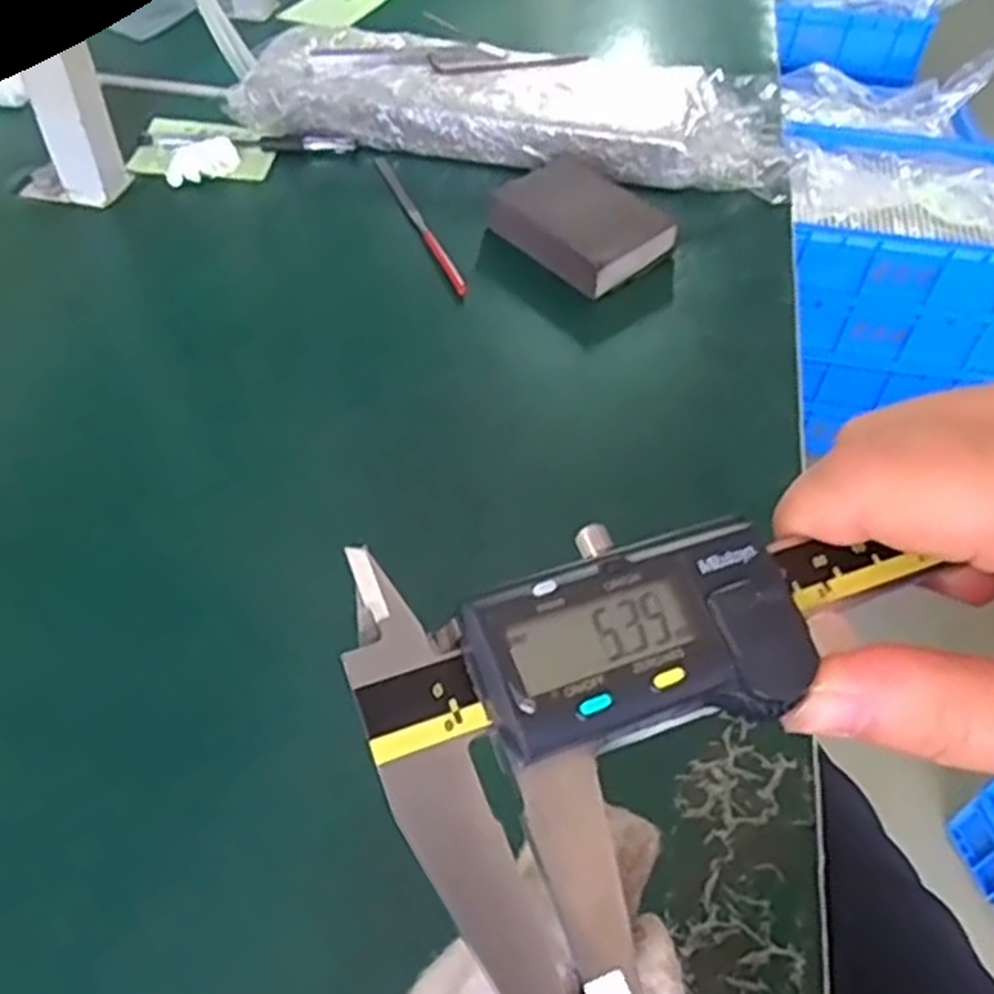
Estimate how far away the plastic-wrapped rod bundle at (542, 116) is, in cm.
62.4
